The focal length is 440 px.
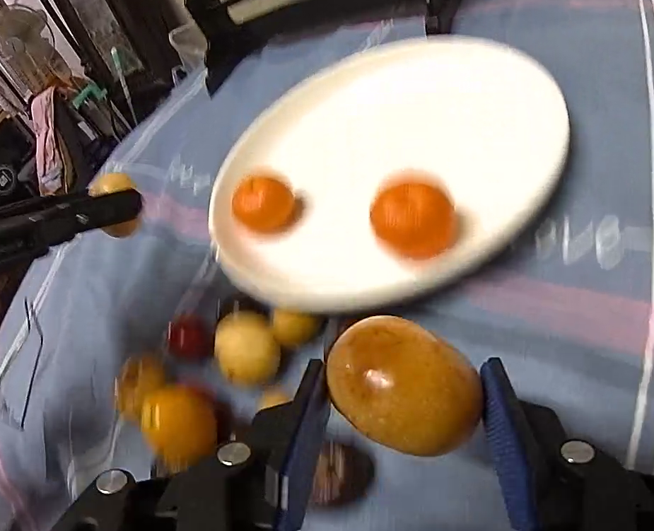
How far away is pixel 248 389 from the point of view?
0.251 m

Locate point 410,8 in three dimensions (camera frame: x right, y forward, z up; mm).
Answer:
(94, 481, 331)

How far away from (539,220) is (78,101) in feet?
6.527

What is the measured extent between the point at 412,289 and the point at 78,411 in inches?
11.86

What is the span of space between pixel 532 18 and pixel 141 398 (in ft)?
1.488

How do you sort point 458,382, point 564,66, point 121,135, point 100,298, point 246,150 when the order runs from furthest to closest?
point 121,135
point 100,298
point 246,150
point 564,66
point 458,382

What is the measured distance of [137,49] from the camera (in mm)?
1448

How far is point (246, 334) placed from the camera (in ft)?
0.773

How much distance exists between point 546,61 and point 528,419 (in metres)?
0.313

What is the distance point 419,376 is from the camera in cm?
9.6

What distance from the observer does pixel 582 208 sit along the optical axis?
8.09 inches

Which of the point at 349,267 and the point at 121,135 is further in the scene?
the point at 121,135

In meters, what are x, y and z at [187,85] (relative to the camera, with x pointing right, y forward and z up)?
(-0.236, 0.641, 0.285)

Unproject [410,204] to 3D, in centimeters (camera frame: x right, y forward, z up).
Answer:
(4.2, 21.6, 3.1)

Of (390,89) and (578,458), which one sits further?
(390,89)

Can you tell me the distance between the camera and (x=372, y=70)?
0.357m

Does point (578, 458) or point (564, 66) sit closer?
point (578, 458)

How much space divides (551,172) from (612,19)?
22.5 cm

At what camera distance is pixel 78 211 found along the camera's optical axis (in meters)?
0.207

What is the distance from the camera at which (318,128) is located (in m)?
0.365

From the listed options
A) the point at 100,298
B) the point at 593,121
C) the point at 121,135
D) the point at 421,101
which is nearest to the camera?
the point at 593,121

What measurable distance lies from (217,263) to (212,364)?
0.088 metres

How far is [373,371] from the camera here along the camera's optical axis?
0.099 m
